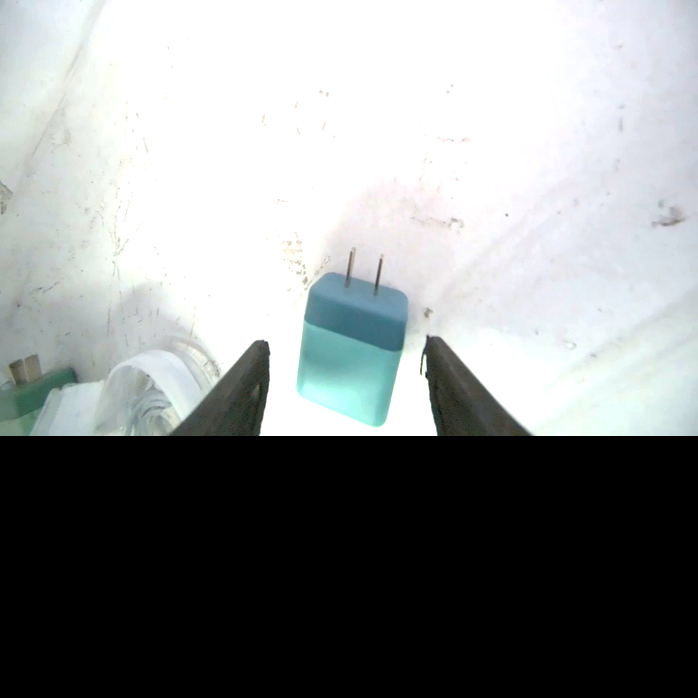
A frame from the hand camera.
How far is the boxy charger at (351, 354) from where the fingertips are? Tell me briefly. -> Approximately 0.3cm.
